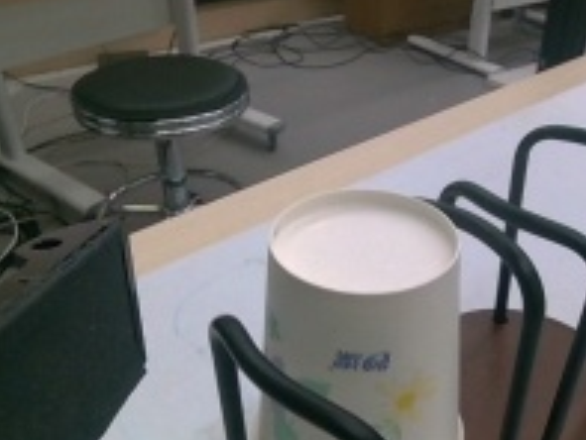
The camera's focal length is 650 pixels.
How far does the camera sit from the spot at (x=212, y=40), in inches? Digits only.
104.5

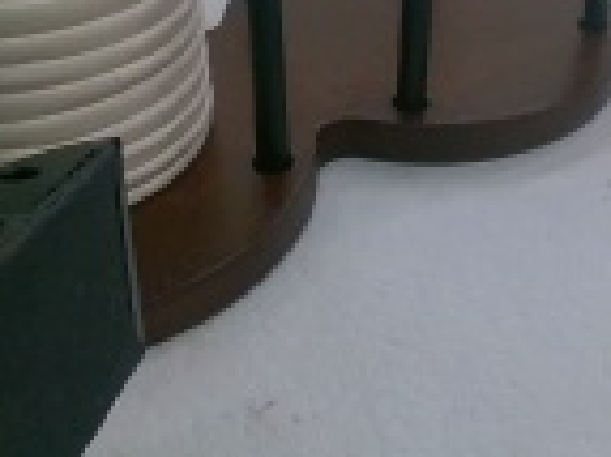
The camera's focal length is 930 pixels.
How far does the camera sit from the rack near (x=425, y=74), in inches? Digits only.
8.1

